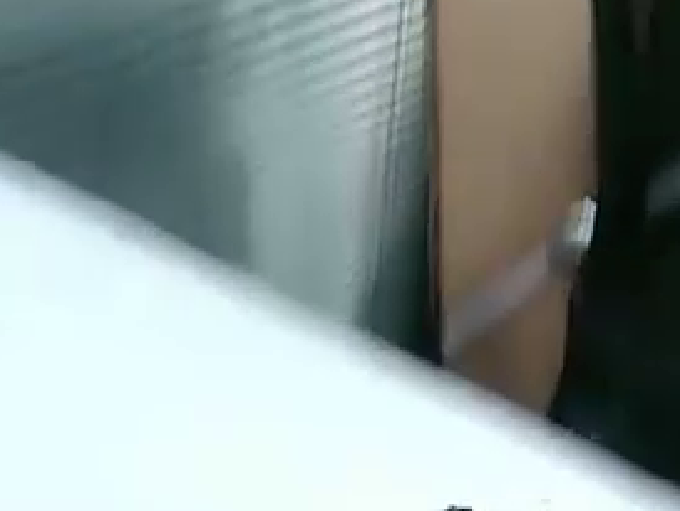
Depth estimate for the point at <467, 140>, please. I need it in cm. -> About 107cm.
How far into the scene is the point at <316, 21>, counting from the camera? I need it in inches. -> Looks like 41in.
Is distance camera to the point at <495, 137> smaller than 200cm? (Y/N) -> Y
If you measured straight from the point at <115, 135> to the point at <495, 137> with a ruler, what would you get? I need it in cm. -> ~36cm
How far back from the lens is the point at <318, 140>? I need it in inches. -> Somewhere near 43in.
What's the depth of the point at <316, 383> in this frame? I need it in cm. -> The camera is 46cm from the point at <316, 383>.
